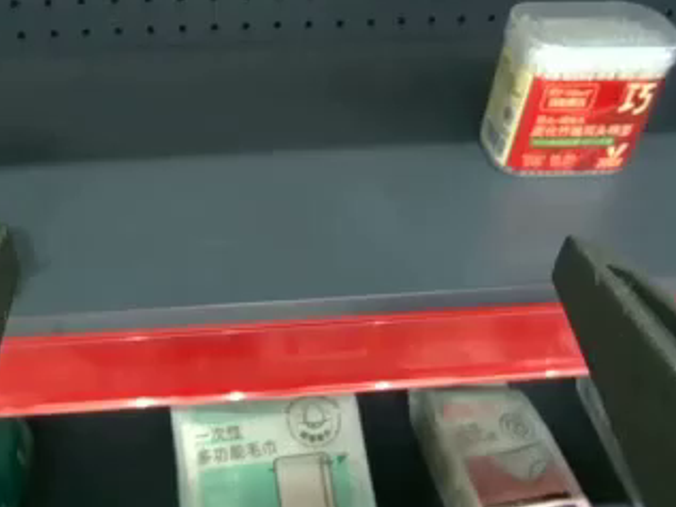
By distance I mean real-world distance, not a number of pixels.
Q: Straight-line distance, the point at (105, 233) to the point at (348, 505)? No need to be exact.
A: about 38 cm
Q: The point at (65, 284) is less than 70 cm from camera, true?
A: yes
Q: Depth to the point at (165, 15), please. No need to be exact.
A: about 55 cm
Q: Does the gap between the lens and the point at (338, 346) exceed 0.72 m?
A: no
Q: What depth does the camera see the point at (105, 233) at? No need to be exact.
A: about 37 cm
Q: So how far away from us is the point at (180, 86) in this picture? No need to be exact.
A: about 51 cm
